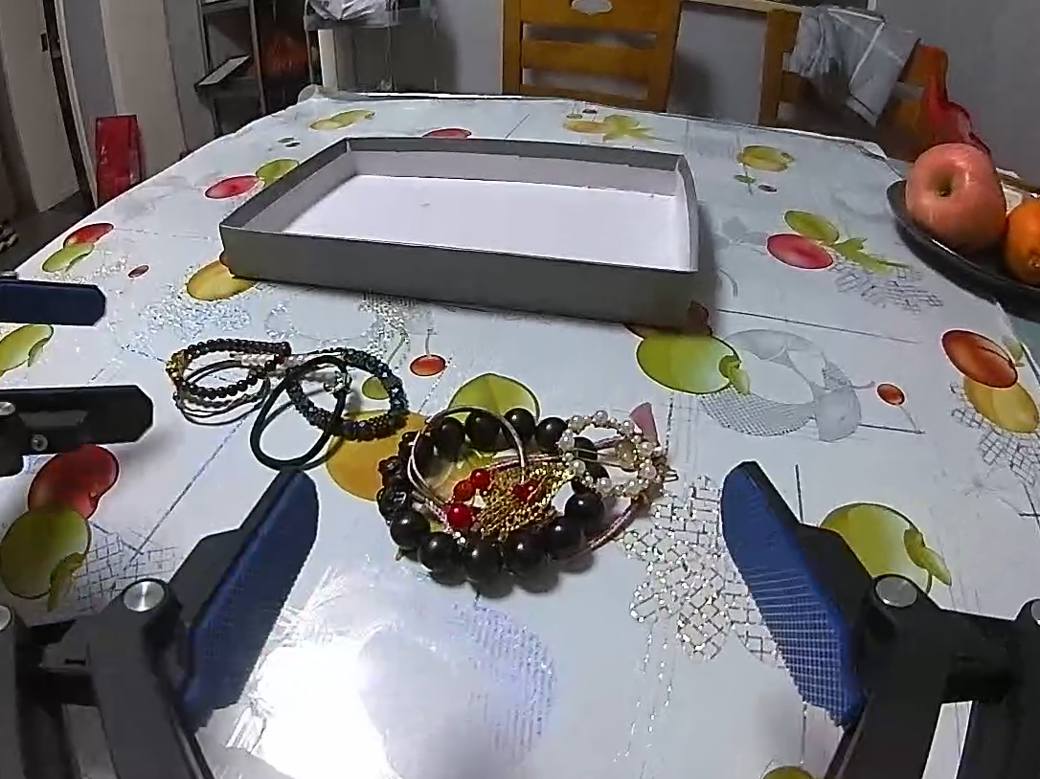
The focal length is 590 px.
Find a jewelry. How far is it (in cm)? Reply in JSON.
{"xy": [497, 521], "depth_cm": 19.5}
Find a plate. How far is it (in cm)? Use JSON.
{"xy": [981, 270], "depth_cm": 33.2}
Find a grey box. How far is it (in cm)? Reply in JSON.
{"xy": [593, 231], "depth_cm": 40.8}
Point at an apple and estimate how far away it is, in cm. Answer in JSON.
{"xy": [954, 196], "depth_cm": 34.4}
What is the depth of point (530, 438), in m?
0.24
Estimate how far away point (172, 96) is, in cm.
220.7
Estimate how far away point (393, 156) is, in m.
0.49
